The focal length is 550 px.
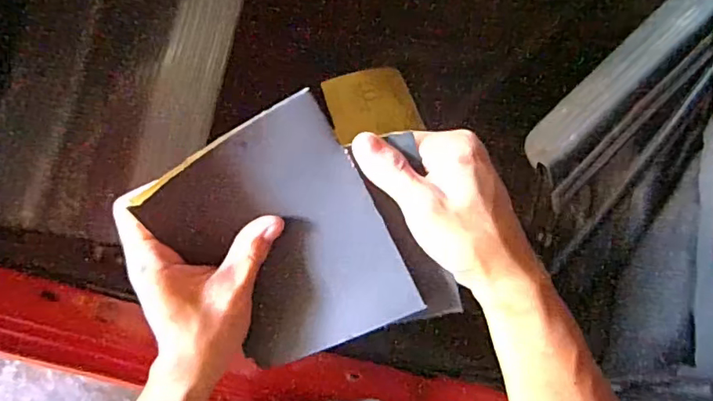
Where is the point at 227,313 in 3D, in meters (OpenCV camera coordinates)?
(-0.072, 0.063, 0.305)

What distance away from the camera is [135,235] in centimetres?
29.3

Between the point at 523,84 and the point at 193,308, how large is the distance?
2.551ft

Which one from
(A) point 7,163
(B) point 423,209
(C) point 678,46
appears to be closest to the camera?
(B) point 423,209

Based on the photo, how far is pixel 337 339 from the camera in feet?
1.066

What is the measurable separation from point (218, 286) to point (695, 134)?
76.1 cm

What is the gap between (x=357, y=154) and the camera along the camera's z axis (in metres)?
0.299

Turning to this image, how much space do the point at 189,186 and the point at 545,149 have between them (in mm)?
596

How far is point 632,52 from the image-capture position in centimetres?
77.1

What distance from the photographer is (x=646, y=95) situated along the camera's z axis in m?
0.734

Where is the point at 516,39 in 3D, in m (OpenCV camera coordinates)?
(0.265, -0.266, 0.907)

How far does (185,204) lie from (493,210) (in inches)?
6.43

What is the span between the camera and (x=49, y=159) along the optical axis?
921 mm

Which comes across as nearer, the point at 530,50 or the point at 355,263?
the point at 355,263

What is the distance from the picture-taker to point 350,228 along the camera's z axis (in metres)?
0.315

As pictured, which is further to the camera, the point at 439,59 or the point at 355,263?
the point at 439,59

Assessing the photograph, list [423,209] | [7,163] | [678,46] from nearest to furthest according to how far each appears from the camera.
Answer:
1. [423,209]
2. [678,46]
3. [7,163]

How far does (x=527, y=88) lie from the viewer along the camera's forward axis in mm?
930

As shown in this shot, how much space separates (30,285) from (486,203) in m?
0.946

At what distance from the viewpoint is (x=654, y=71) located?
0.725 meters

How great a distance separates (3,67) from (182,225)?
2.374 feet

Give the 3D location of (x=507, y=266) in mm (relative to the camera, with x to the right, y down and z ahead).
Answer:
(79, 34, 286)

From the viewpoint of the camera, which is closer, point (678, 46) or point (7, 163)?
point (678, 46)
